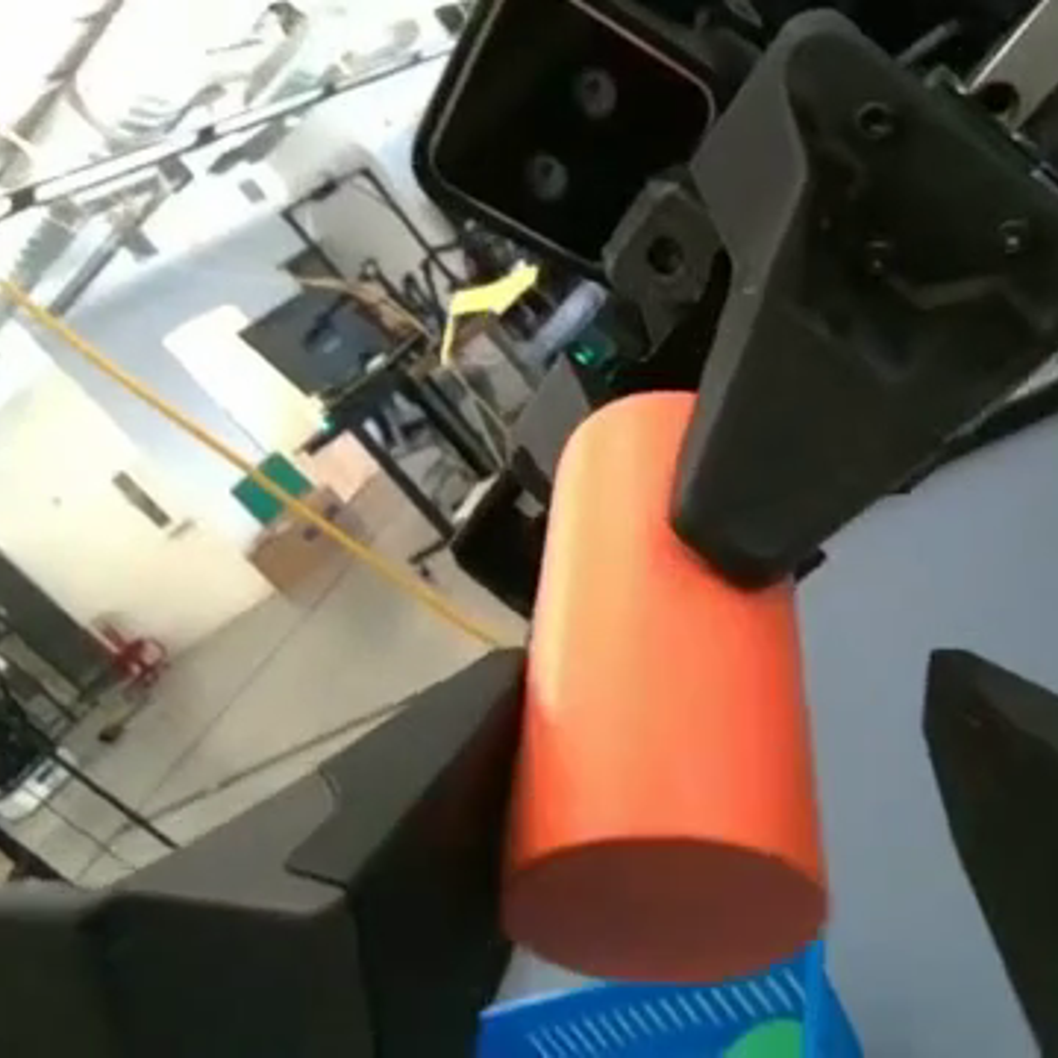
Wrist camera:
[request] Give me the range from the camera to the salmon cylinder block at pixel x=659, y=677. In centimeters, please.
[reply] Roughly 9.1 centimeters from the viewpoint.
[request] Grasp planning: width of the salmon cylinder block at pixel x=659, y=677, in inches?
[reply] 1.1 inches
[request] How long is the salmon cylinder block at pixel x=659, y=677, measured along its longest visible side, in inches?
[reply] It's about 2.7 inches long.
